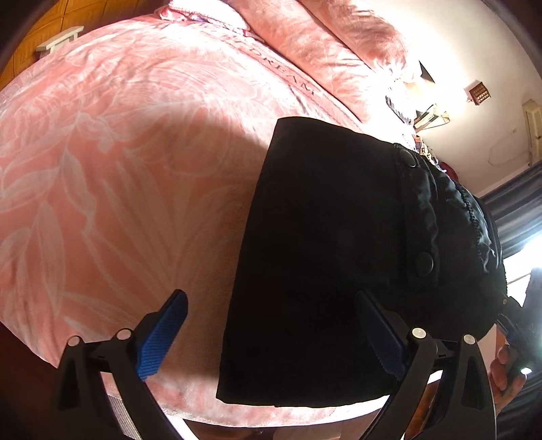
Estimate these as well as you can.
far object the spot at pixel (277, 79) vs the spot at pixel (355, 305) = the spot at pixel (277, 79)
estimated depth of the spot at pixel (156, 298) = 0.131 m
camera range to the spot at pixel (290, 285) = 0.111 m
the spot at pixel (247, 78) compared to the spot at pixel (349, 320), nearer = the spot at pixel (349, 320)
true distance the spot at pixel (355, 305) to the spot at pixel (277, 79) = 0.447 m
range the spot at pixel (247, 78) to the spot at pixel (245, 304) = 0.369 m
